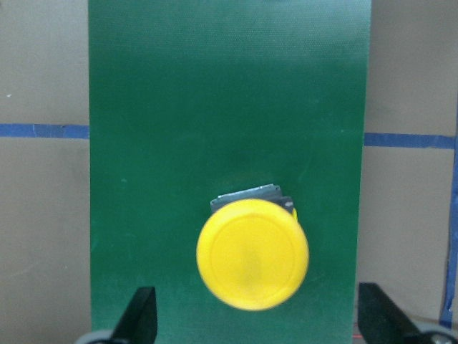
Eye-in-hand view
The sideways and vertical offset from the gripper's axis to the yellow button is 0.002 meters to the left and 0.027 meters up.
